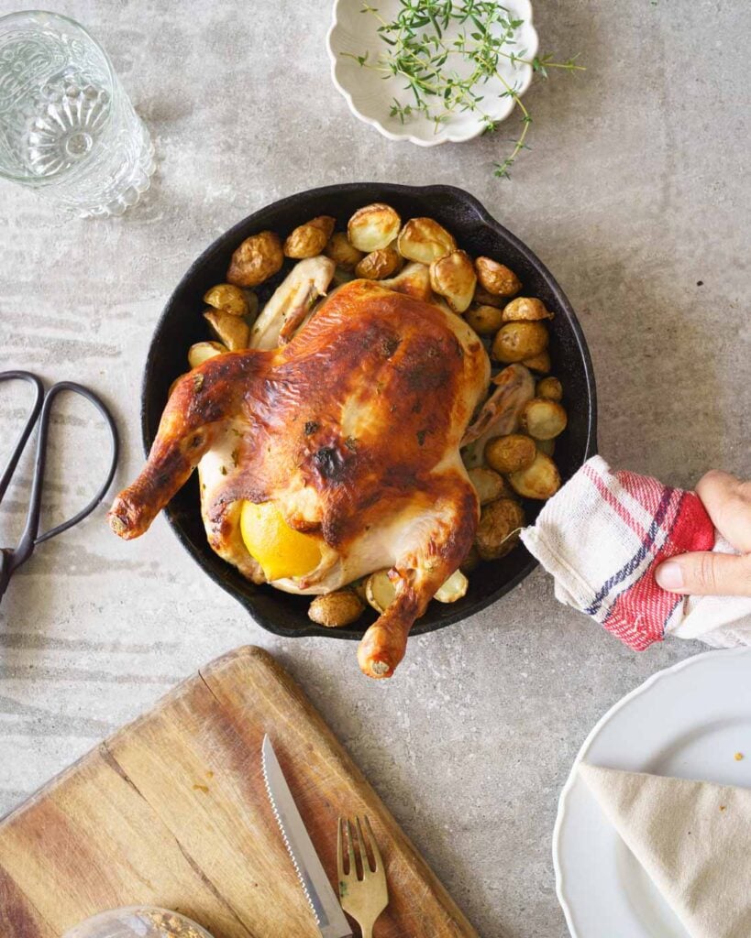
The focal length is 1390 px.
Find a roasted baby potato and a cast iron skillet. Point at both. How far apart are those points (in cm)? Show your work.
Roasted baby potato: at (455, 279), depth ~ 78.3 cm
Cast iron skillet: at (475, 243), depth ~ 80.8 cm
Gap across the image ~ 2.8 cm
Depth gap = 80.8 - 78.3 = 2.5 cm
Distance = sqrt(gap across the image**2 + depth gap**2) = sqrt(2.8**2 + 2.5**2) = 3.8 cm
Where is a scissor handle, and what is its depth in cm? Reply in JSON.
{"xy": [40, 465], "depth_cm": 86.6}
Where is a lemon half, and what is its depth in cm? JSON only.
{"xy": [277, 542], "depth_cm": 73.0}
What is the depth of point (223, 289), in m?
0.805
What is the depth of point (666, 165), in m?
0.851
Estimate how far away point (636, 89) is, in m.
0.854
